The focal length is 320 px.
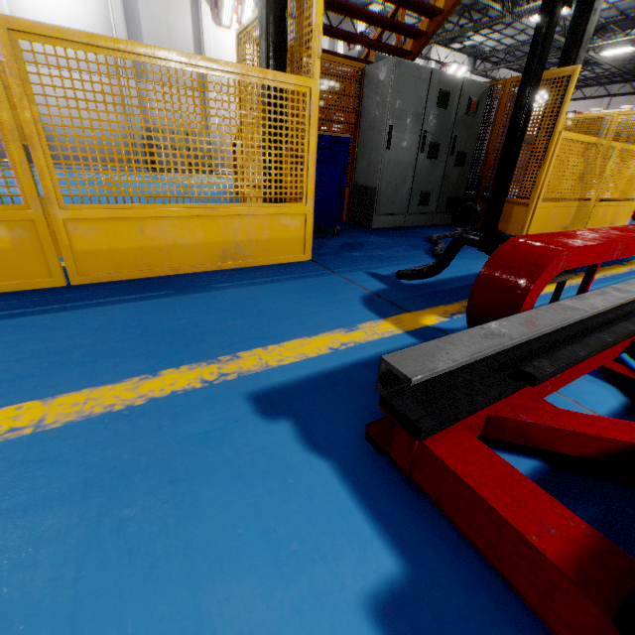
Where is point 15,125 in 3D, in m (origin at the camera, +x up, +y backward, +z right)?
(1.11, -1.84, -1.75)

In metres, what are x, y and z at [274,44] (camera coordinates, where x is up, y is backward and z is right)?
(2.28, -2.65, -0.36)

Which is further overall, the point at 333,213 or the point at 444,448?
the point at 333,213

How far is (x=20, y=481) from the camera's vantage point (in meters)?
0.94

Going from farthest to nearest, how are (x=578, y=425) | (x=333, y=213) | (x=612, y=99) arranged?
(x=612, y=99) > (x=333, y=213) > (x=578, y=425)

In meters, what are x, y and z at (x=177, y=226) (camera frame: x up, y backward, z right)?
(0.72, -2.51, -1.11)

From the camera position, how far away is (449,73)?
15.2 ft

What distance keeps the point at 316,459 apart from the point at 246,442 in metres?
0.25

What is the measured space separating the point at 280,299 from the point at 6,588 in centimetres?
179

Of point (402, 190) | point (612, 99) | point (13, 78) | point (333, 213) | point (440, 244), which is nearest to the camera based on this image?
point (13, 78)

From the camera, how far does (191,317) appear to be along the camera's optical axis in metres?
1.95

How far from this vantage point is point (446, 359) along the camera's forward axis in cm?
95

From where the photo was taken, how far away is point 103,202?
596cm

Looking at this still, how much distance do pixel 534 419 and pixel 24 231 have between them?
2952mm

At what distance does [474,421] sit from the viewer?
3.40 feet

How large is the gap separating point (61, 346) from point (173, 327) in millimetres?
516

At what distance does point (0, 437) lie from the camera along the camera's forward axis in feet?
3.52

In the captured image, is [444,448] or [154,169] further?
[154,169]

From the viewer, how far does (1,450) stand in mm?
1025

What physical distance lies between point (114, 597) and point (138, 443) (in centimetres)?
45

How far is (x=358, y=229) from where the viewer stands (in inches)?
194

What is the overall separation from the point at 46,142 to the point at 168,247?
0.91 meters
